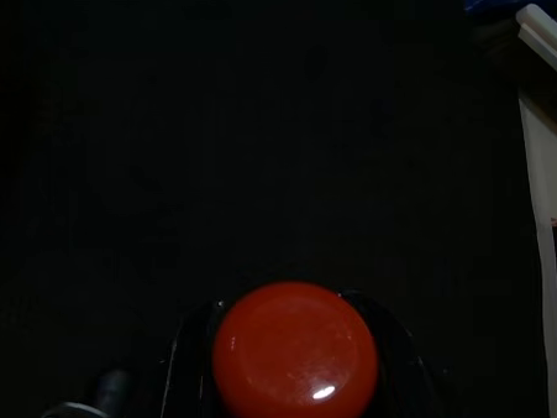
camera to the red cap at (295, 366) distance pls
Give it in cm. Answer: 7.0 centimeters.
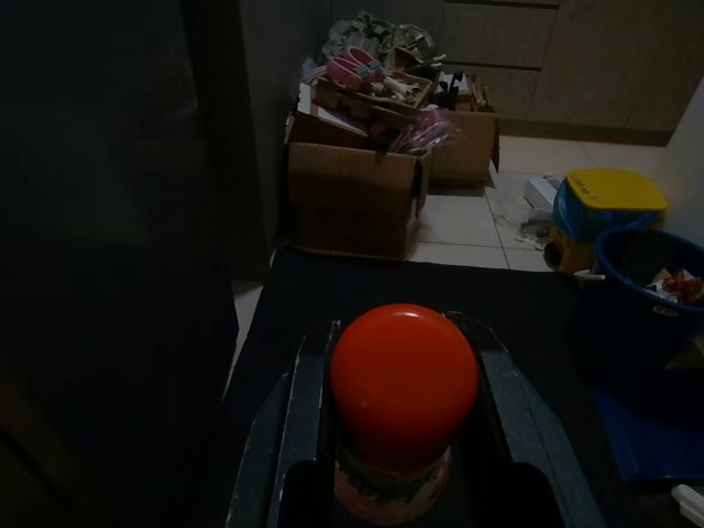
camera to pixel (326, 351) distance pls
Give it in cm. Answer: 8.3 centimeters.
